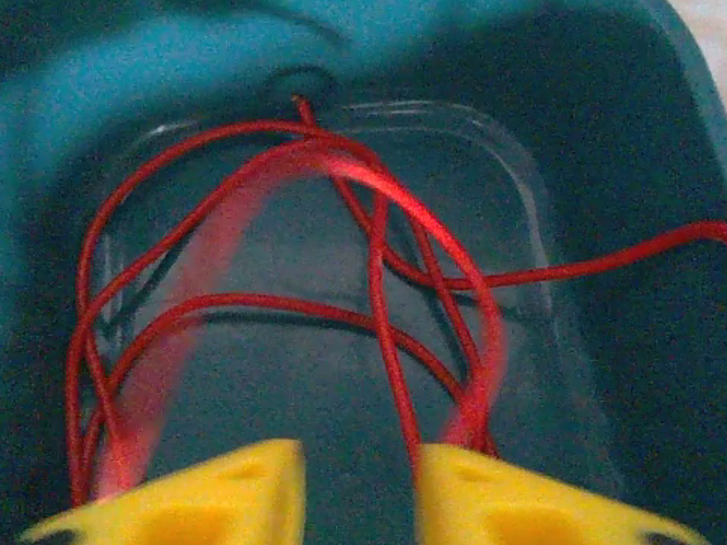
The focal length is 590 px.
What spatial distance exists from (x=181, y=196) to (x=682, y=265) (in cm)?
13.3

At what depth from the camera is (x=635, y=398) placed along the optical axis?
0.147 meters

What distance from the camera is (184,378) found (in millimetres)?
159

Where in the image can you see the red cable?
(380, 267)

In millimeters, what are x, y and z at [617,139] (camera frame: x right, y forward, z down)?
(62, 143, -32)

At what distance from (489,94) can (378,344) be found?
8.0cm

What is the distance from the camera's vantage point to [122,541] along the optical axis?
65 millimetres

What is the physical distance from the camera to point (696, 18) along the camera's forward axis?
0.677 feet

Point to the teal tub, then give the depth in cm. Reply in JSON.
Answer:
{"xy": [605, 26], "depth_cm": 13.5}

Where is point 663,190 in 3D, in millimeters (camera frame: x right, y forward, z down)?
(66, 130, -18)

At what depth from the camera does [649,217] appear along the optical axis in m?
0.136

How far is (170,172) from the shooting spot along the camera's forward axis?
0.577 ft

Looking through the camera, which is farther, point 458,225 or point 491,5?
point 458,225

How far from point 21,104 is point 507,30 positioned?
12.1 cm

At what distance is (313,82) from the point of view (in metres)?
0.170

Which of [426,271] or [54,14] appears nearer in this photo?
[54,14]

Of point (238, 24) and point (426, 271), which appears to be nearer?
point (238, 24)

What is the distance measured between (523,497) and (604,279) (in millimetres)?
95

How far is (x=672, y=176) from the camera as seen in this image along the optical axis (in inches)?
5.01
